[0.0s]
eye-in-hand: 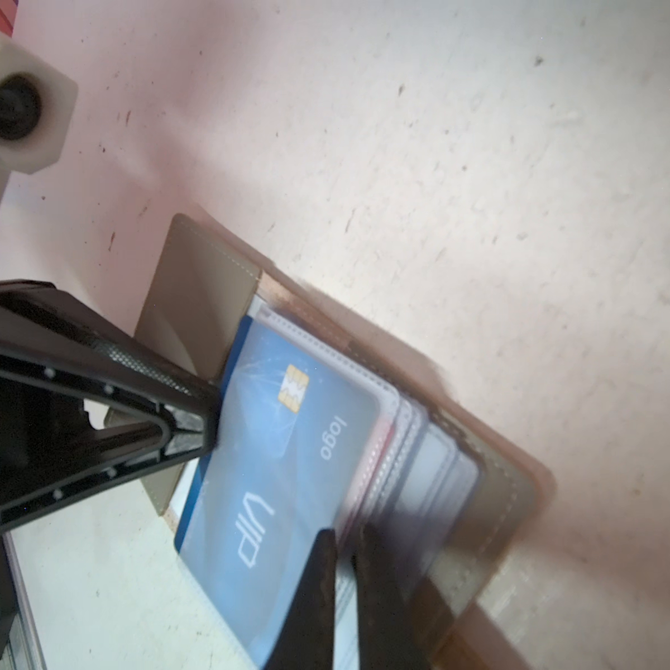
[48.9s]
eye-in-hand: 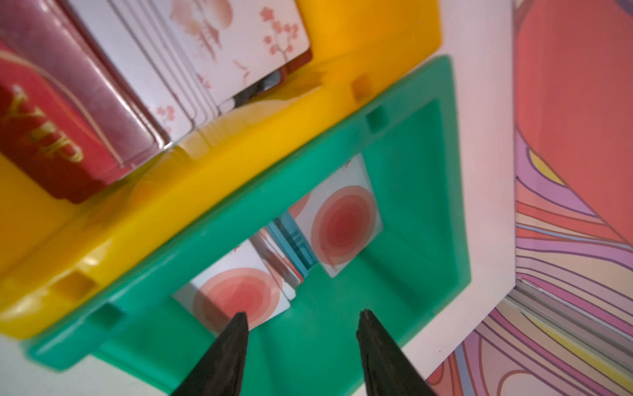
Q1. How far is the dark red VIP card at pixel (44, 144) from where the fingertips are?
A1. roughly 0.128 m

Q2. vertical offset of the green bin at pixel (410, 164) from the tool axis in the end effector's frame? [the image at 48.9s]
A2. Moving 0.053 m up aligns it.

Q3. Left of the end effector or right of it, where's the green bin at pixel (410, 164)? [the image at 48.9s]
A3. Right, I think.

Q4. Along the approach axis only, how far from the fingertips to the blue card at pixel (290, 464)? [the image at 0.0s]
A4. 0.017 m more.

